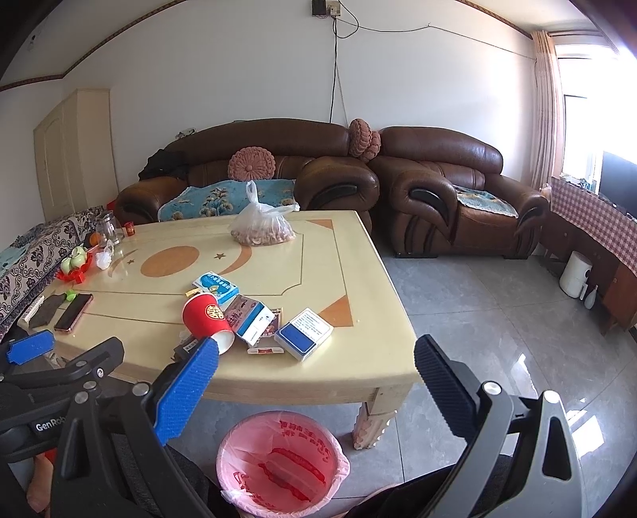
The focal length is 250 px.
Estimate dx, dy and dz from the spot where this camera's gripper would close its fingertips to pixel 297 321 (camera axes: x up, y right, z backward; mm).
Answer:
(-52, -31, -278)

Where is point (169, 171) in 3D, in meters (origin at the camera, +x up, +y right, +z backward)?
(0.785, -1.176, -1.601)

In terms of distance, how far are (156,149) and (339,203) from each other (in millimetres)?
2044

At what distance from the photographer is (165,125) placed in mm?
1794

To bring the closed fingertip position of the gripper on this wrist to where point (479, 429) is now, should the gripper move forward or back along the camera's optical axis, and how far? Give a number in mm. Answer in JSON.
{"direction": "back", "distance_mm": 81}

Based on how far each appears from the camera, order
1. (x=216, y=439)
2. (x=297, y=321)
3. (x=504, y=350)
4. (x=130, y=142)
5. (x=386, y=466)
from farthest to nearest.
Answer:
(x=130, y=142), (x=504, y=350), (x=216, y=439), (x=386, y=466), (x=297, y=321)

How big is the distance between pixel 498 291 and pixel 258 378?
5.054ft

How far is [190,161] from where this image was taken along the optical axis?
1.757 meters

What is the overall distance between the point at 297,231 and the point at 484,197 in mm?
1508

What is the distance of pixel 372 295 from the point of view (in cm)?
52.6

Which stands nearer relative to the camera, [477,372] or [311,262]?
[311,262]

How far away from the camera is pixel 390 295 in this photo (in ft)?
1.712

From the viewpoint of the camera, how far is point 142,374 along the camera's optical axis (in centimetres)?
34.5

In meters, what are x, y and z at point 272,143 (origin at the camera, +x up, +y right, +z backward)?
(0.981, -0.337, -1.716)

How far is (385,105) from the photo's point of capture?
1.779 metres

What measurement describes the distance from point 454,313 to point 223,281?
43.71 inches

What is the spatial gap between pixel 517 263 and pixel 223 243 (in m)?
2.113

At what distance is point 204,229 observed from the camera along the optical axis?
88.1 centimetres

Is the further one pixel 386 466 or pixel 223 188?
pixel 223 188

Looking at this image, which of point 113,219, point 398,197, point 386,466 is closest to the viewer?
point 386,466

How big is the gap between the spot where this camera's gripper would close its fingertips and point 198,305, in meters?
0.294

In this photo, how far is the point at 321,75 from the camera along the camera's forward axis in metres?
1.654

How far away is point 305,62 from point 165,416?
2.402 metres

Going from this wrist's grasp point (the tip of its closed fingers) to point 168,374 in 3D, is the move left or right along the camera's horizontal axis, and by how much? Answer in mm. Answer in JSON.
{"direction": "left", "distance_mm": 58}

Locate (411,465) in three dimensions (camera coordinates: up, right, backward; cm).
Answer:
(-60.0, 29.3, -52.3)

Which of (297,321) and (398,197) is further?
(398,197)

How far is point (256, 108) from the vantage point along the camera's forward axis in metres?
1.792
